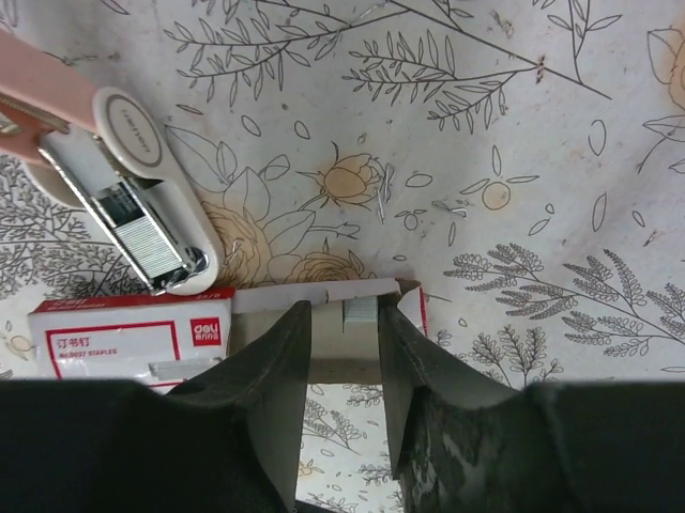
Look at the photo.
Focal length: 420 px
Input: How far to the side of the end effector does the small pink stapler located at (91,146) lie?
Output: The side-to-side move that centers the gripper on the small pink stapler located at (91,146) is 7 cm to the left.
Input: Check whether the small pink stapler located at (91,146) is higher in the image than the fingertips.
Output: Yes.
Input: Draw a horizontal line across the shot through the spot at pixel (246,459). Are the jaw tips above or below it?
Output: In the shot, the jaw tips are above the spot at pixel (246,459).
